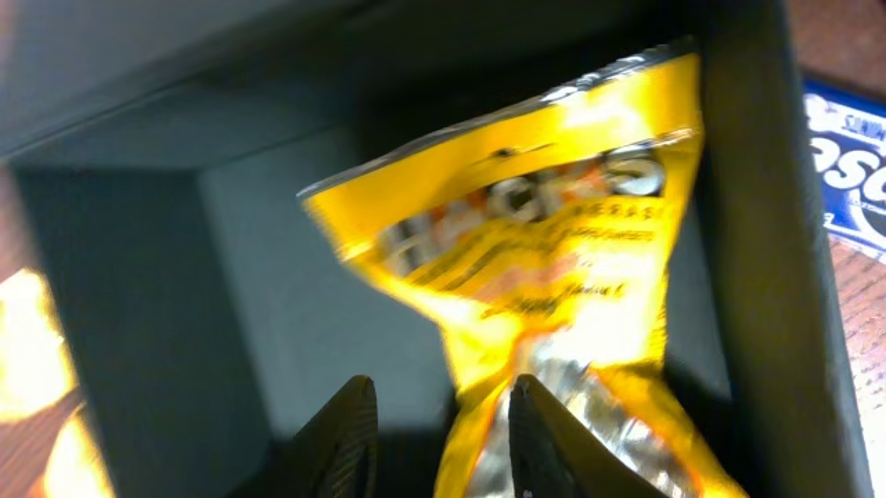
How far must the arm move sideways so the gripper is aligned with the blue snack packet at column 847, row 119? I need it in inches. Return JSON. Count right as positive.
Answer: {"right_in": 4.4}
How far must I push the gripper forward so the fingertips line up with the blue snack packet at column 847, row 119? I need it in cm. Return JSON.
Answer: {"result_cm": 5.4}
